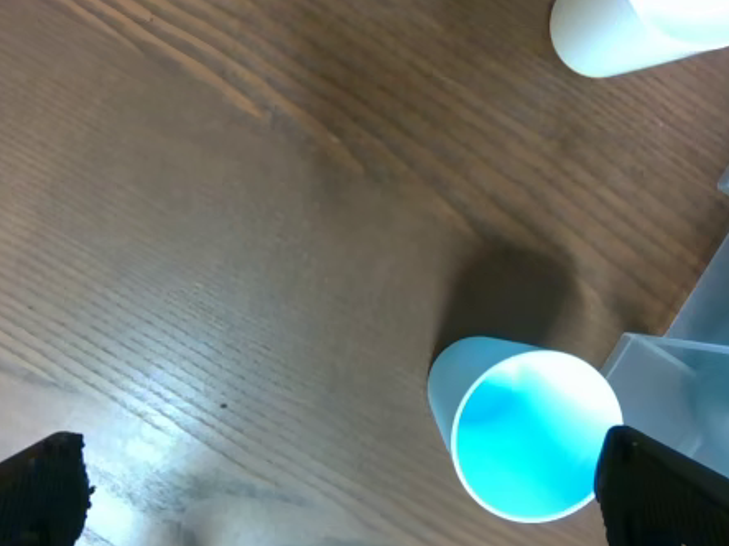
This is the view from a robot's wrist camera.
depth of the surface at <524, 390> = 31.5 cm
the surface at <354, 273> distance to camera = 30.3 cm
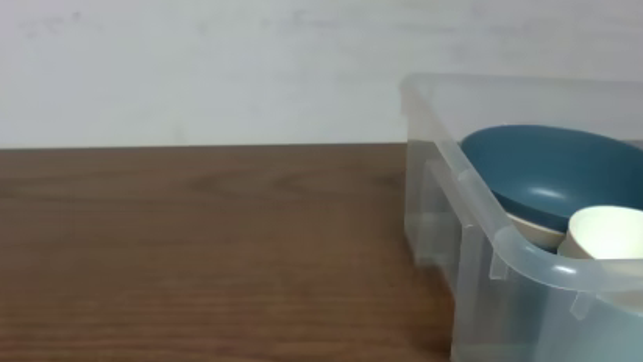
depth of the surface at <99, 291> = 37.4 cm
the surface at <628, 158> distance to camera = 39.8 cm
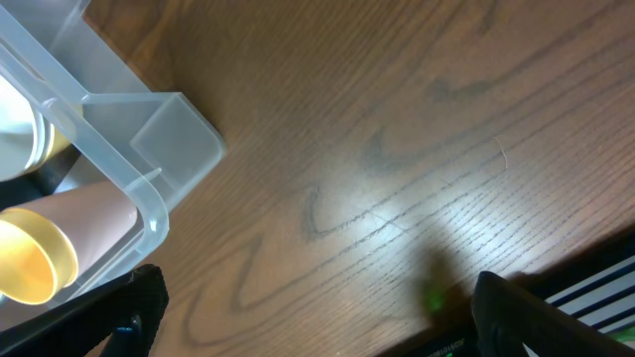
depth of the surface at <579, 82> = 23.1 cm
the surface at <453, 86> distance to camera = 24.6 cm
